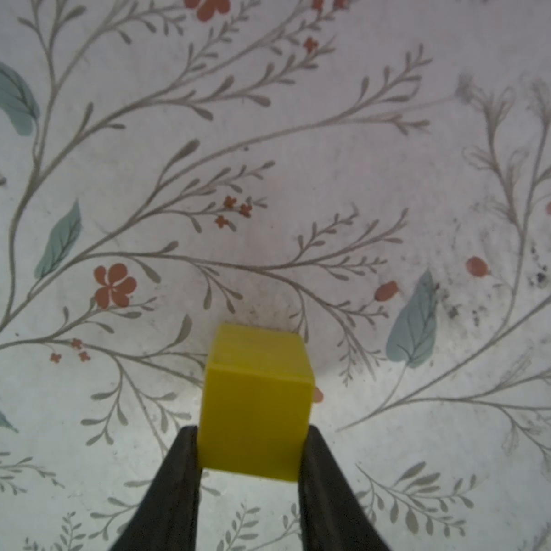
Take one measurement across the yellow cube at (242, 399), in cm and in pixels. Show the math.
Real span ≈ 2.8 cm
Opposite edges: (203, 393), (310, 410)
Apparent span = √((310 − 203)² + (410 − 393)²) = 108 px
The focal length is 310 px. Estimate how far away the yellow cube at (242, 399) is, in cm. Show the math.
Depth = focal length × real span / apparent span = 310 × 2.8 / 108 = 8.0 cm
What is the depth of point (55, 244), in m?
0.105
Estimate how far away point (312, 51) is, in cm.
9.2
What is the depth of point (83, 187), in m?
0.101
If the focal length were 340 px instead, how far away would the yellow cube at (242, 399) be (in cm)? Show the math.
Depth = focal length × real span / apparent span = 340 × 2.8 / 108 = 8.8 cm
